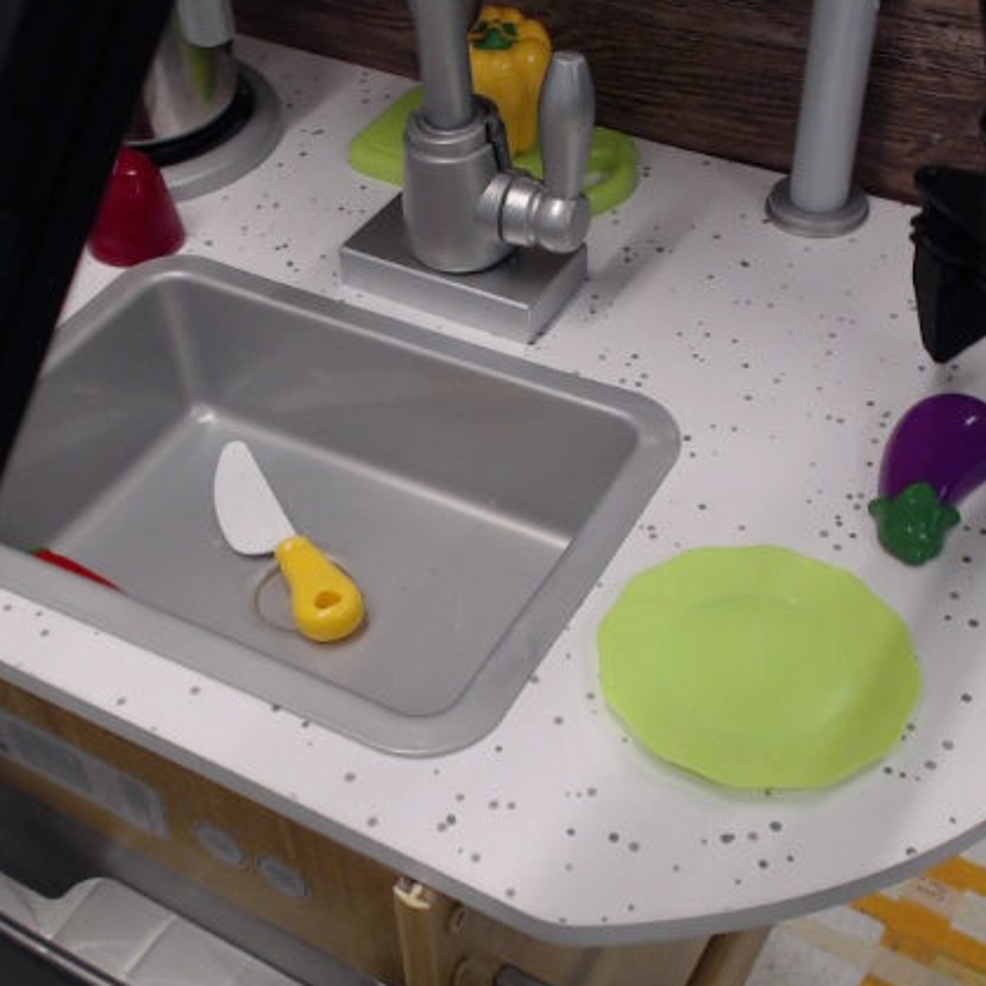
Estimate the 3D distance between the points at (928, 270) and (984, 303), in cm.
3.4
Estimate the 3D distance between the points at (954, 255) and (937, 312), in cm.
2.4
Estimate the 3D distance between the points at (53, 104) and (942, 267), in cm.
38.5
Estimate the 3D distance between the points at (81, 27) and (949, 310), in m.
0.403
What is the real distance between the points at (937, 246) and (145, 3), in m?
0.375
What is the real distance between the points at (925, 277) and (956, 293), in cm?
1.3
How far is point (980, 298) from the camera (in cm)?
51.3
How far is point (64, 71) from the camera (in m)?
0.160
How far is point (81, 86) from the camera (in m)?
0.163
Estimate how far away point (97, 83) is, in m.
0.164
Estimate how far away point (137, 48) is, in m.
0.166
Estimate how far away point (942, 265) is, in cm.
48.9
